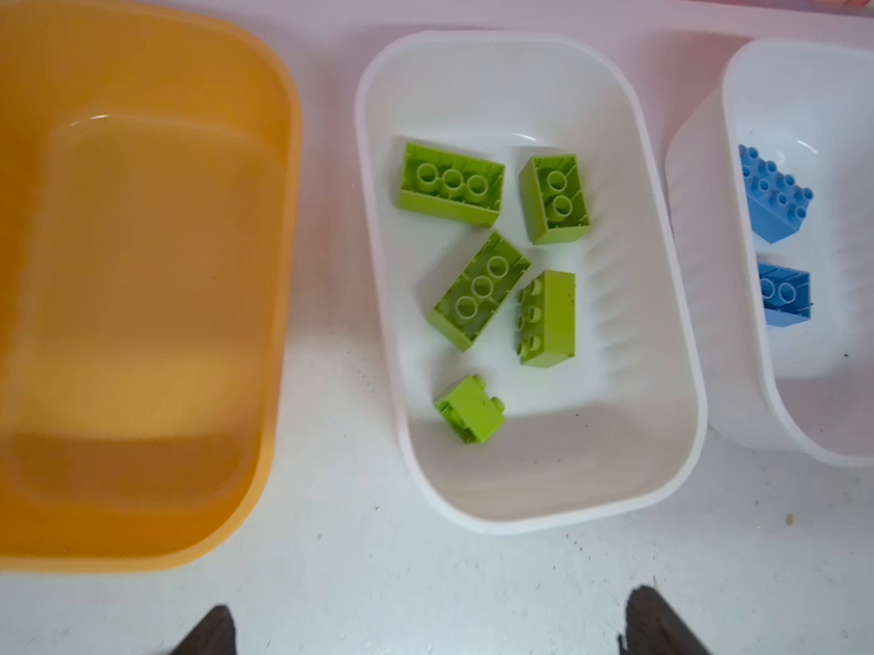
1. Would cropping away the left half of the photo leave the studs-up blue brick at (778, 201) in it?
yes
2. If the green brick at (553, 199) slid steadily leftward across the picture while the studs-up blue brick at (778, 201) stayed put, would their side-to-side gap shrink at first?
no
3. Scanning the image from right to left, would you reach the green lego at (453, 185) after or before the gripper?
before
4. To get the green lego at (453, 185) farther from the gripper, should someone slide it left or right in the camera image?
right
